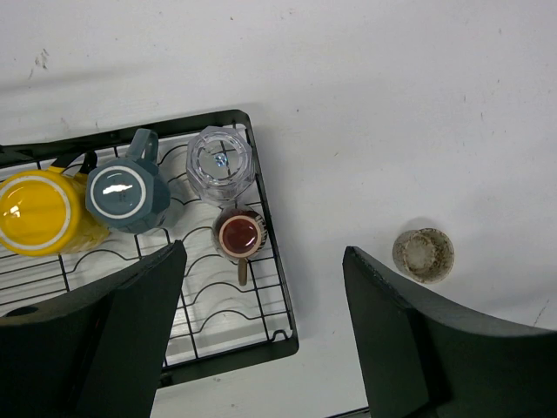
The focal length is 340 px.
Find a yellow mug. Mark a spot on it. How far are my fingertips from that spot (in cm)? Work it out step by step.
Where the fingertips would meet: at (263, 251), depth ≈ 14.9 cm
Yellow mug: at (45, 218), depth ≈ 31.5 cm
Ahead = object depth − fingertip depth = 31.5 − 14.9 = 16.6 cm
Right of the fingertips ≈ -21.1 cm
Down from the fingertips ≈ -1.1 cm
Total distance = √(ahead² + right² + down²) = √(16.6² + (-21.1)² + (-1.1)²) = 26.9 cm
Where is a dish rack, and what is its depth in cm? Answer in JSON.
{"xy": [229, 326], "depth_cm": 44.3}
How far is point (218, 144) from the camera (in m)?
0.338
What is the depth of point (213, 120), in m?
0.402
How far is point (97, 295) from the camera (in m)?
0.087
